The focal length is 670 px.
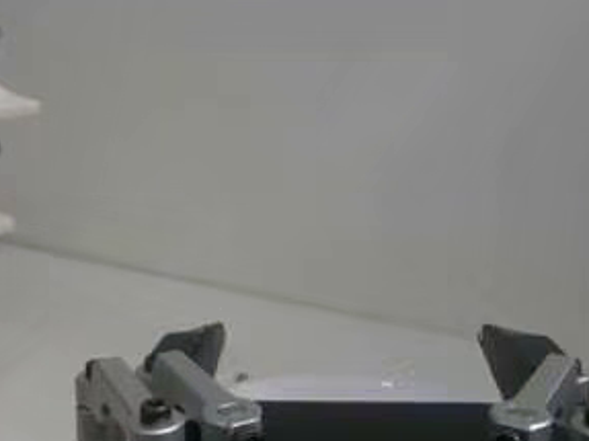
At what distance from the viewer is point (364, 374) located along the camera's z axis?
522 mm

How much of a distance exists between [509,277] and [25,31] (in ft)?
1.627

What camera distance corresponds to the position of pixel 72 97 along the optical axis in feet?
2.051

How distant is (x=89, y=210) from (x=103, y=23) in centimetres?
17.5

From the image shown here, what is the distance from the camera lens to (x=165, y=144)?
0.620 meters

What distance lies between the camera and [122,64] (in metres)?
0.608

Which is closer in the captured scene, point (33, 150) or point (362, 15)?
point (362, 15)

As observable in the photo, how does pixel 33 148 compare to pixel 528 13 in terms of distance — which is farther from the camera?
pixel 33 148

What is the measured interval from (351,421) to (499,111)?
0.448m

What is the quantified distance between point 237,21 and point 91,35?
138 mm

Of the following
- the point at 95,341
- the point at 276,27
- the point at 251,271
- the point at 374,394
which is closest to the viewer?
the point at 374,394

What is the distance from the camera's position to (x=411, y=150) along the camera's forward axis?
581 mm

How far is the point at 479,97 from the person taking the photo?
55.7 cm

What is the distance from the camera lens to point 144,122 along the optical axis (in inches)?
24.32

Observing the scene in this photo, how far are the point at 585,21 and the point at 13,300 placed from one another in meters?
0.520

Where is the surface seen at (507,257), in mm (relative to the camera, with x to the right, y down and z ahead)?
(189, 32, 590)

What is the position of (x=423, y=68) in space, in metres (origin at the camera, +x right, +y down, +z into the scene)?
(0.110, -0.129, 0.558)

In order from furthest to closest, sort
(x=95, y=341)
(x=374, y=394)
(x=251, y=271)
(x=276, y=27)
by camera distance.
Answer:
(x=251, y=271), (x=276, y=27), (x=95, y=341), (x=374, y=394)

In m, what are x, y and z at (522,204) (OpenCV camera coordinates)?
(0.198, -0.015, 0.576)

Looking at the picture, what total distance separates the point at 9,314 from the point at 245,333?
0.603 ft

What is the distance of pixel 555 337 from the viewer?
1.979ft

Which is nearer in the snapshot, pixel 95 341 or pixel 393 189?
pixel 95 341

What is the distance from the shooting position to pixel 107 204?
645 millimetres
